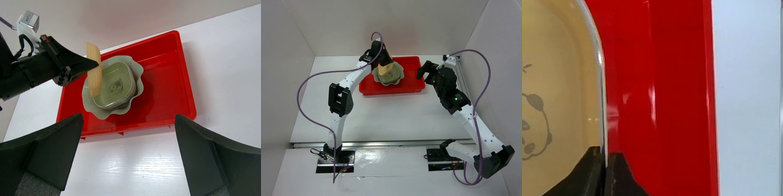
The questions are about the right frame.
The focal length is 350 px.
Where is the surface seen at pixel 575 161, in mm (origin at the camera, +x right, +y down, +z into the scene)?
(-35, 29, 155)

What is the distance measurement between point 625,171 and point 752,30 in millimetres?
474

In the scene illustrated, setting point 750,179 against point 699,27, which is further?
point 750,179

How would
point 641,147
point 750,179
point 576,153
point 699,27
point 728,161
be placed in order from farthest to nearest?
point 750,179
point 728,161
point 641,147
point 699,27
point 576,153

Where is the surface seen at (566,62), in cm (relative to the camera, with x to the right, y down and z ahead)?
(-3.9, -1.6, 15.5)

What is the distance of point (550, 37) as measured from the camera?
0.155 m

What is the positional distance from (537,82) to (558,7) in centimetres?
3.5

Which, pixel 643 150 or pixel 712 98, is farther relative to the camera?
pixel 643 150

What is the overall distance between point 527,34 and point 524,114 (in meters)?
0.037

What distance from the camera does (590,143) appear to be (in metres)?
0.152

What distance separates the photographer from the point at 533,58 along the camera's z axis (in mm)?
157

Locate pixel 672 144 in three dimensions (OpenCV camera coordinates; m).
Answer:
(0.021, 0.052, 0.393)

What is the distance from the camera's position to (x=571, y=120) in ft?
0.512

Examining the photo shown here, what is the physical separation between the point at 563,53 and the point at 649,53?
0.251 metres

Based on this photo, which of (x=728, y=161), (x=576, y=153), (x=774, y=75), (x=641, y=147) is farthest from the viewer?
(x=774, y=75)

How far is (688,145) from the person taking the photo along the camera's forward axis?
376mm

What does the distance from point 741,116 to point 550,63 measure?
412 mm

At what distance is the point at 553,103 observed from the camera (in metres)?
0.157

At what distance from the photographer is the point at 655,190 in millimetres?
405

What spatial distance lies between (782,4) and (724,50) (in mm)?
199

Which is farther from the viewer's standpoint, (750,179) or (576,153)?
(750,179)

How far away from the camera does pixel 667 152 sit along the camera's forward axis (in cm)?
39.8

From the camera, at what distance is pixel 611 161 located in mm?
123
